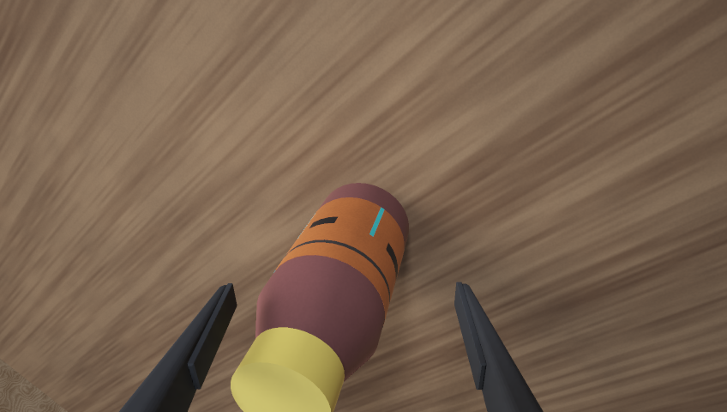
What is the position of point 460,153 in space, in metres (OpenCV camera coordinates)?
(0.040, -0.022, 0.173)

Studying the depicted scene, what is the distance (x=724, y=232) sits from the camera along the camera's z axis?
163mm

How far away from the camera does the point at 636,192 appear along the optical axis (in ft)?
0.537

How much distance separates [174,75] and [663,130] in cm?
19.9

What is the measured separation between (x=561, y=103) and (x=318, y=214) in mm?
103

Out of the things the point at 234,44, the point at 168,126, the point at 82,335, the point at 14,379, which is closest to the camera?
the point at 234,44

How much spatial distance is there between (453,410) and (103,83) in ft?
0.837

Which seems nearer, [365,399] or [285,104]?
[285,104]

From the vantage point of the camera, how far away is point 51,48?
7.76 inches

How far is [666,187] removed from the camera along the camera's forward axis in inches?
6.31

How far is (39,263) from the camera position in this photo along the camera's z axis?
0.276 metres

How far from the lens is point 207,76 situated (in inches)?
7.27

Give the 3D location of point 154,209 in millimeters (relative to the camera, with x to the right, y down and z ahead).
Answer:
(-114, 2, 229)

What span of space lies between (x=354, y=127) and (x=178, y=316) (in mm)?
177

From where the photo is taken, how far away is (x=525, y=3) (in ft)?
0.470

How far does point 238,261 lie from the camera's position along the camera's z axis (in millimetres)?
232

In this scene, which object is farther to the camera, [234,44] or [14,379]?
[14,379]
